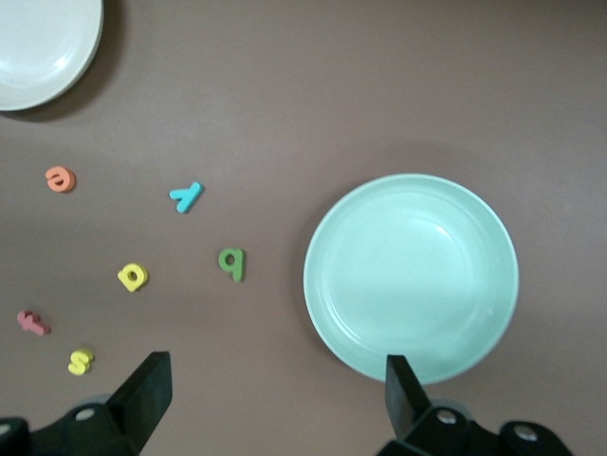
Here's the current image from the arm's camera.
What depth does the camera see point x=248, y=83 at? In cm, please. About 36.9 cm.
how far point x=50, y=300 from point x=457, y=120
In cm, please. About 46.5 cm.
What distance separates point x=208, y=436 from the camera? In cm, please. About 39.1 cm.
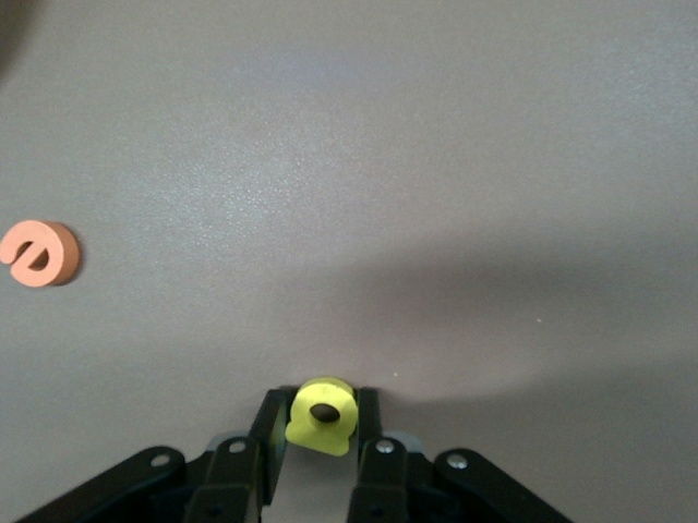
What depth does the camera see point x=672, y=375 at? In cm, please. About 14.5 cm.
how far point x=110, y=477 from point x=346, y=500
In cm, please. About 9.0 cm.
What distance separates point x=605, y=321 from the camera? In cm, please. About 14.7 cm.
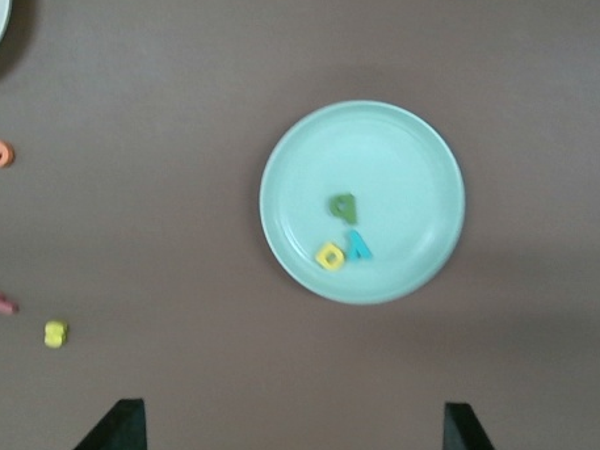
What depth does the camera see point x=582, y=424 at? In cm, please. About 54.3 cm.
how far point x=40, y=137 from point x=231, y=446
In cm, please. About 38.8 cm.
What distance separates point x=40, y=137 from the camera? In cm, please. About 52.8 cm.
